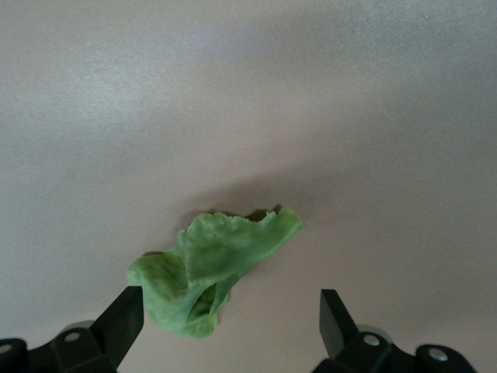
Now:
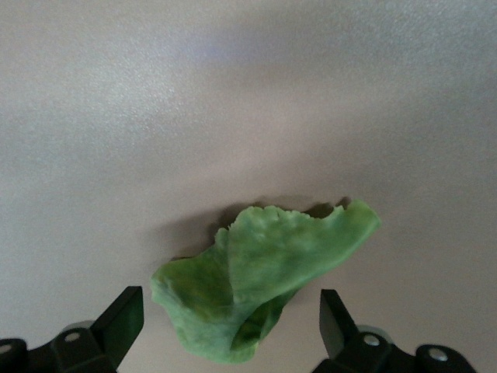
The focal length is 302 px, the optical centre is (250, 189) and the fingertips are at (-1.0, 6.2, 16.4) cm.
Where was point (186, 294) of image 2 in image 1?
[154, 282]
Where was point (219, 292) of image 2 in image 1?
[179, 279]
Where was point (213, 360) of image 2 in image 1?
[176, 333]
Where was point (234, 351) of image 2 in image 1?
[192, 325]
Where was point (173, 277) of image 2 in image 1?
[145, 268]
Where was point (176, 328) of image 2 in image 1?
[148, 310]
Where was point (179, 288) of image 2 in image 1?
[149, 277]
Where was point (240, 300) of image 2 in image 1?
[193, 285]
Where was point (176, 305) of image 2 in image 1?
[147, 290]
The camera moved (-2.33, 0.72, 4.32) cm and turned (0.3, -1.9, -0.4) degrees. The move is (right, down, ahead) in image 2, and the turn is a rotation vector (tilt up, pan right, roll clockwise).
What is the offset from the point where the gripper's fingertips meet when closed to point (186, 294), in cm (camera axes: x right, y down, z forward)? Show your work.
Same point in image 1: (154, 282)
Lens distortion: small
Without the rotation = (154, 282) rotated by (-0.3, 1.9, 0.4) degrees = (164, 282)
Parallax in x = 164 − 186 = -22 px
Pixels from centre = 164 − 250 = -86 px
Depth = (focal length × move right − pixels from centre × move ahead) / parallax = (302 × (-2.33) − (-86) × 4.32) / (-22) = (-703.66 − (-371.52)) / (-22) = -332.14 / (-22) = 15.1 cm
Right of the camera = (x − centre x) × depth / focal length = (186 − 250) × 15.1 / 302 = -3.2 cm
Down from the camera = (y − centre y) × depth / focal length = (294 − 189) × 15.1 / 302 = 5.2 cm
From the fingertips = (right, down, depth) − fingertips = (-3.2, 5.2, 15.1) − (-1.0, 6.2, 16.4) = (-2.2, -1.0, -1.3) cm
Between the fingers? maybe
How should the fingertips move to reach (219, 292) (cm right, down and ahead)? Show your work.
Same point in image 1: (179, 279)
Lens distortion: small
Without the rotation = (179, 279) rotated by (-0.3, 1.9, 0.4) degrees = (189, 280)
Parallax in x = 189 − 219 = -30 px
Pixels from centre = 189 − 250 = -61 px
Depth = (focal length × move right − pixels from centre × move ahead) / parallax = (302 × (-2.33) − (-61) × 4.32) / (-30) = (-703.66 − (-263.52)) / (-30) = -440.14 / (-30) = 14.7 cm
Right of the camera = (x − centre x) × depth / focal length = (219 − 250) × 14.7 / 302 = -1.5 cm
Down from the camera = (y − centre y) × depth / focal length = (292 − 189) × 14.7 / 302 = 5.0 cm
From the fingertips = (right, down, depth) − fingertips = (-1.5, 5.0, 14.7) − (-1.0, 6.2, 16.4) = (-0.5, -1.2, -1.7) cm
Between the fingers? maybe
